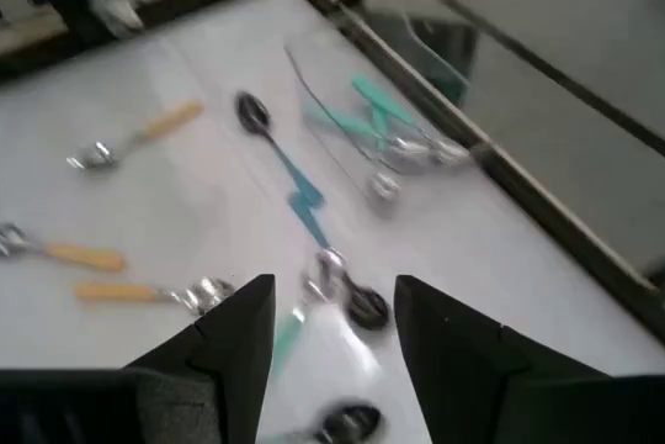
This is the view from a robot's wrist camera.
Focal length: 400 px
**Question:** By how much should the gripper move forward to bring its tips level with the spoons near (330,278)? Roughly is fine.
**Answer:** 11 in

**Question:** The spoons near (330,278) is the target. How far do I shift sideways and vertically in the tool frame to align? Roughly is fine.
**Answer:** 1 in right and 6 in down

